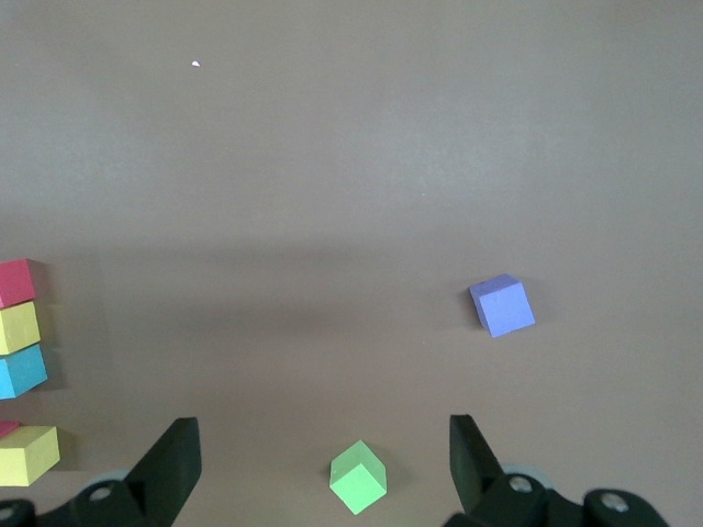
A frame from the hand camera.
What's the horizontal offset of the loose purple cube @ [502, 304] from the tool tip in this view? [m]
0.206 meters right
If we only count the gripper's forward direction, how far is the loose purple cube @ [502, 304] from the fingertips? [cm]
about 38.1 centimeters
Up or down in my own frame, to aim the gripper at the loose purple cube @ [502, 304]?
down
